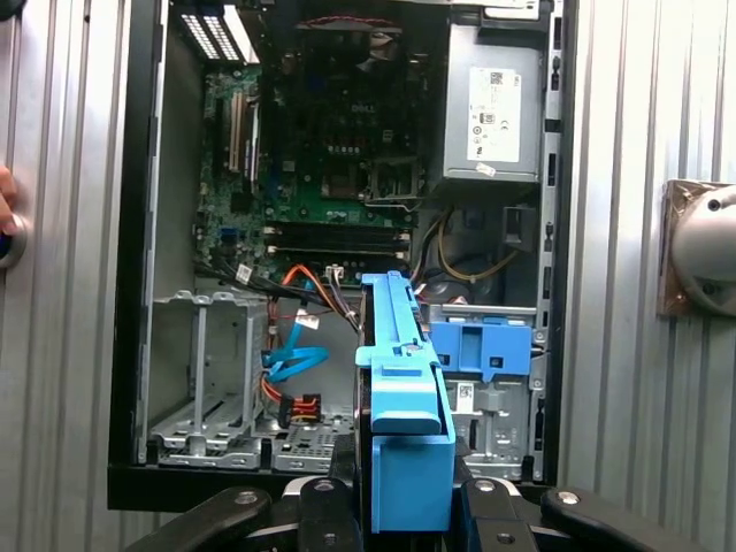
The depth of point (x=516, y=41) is 0.376 m.
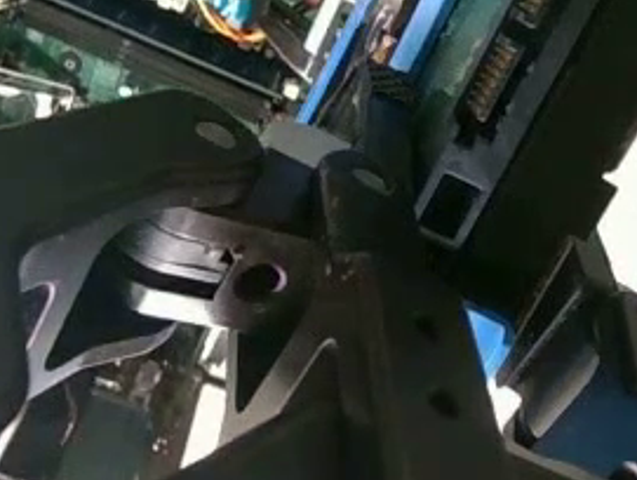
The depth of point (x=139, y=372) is 0.556 m.
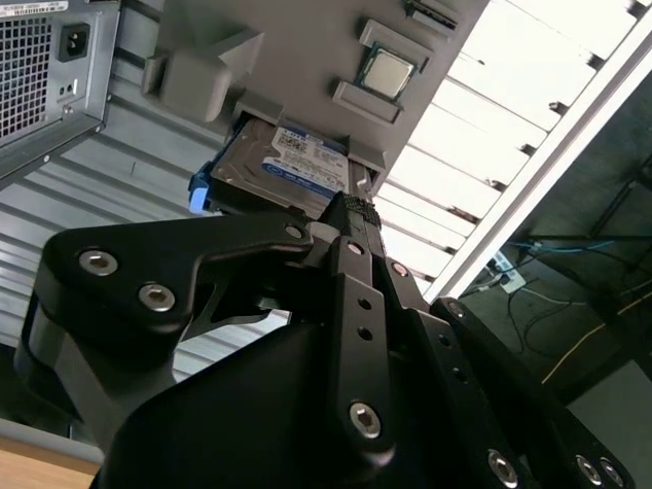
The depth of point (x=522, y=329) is 1.533 m.
